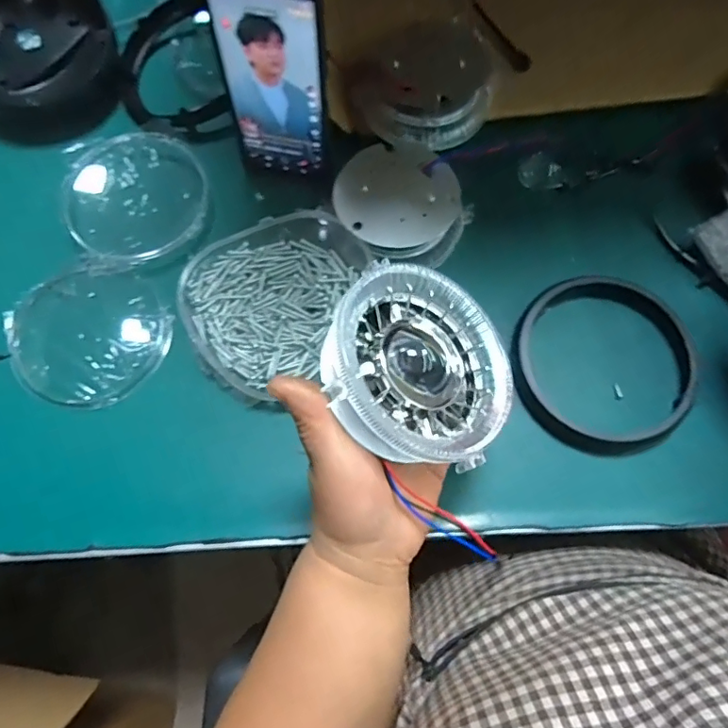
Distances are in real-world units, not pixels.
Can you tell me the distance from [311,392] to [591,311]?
26.6 centimetres

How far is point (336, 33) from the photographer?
59.0cm

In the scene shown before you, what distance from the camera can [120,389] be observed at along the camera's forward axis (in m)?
0.405

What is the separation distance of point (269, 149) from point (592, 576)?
1.340 ft

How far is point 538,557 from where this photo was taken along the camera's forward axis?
1.314 ft

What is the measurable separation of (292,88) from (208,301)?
170mm

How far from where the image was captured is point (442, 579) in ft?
1.448

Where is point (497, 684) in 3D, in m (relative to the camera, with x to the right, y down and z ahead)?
(0.066, 0.159, 0.265)

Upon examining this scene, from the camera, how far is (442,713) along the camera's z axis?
26.4 cm

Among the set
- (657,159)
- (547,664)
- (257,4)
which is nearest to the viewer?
(547,664)

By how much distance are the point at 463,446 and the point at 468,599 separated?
166 millimetres

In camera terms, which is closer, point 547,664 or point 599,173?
point 547,664

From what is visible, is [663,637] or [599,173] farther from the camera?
[599,173]

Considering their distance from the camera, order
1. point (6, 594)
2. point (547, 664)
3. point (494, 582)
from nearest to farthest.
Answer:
point (547, 664) → point (494, 582) → point (6, 594)

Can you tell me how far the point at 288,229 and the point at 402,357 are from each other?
0.634ft

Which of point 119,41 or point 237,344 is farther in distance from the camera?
point 119,41

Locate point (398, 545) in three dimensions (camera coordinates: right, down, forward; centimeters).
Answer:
(1.9, 10.3, 30.0)

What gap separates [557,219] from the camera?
1.513 feet

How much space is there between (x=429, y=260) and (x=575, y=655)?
0.295m

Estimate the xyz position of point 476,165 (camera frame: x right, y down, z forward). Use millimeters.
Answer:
(98, -173, 464)

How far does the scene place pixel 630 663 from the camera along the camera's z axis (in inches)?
10.24

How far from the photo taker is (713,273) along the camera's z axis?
16.52 inches

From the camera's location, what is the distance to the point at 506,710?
0.244 m
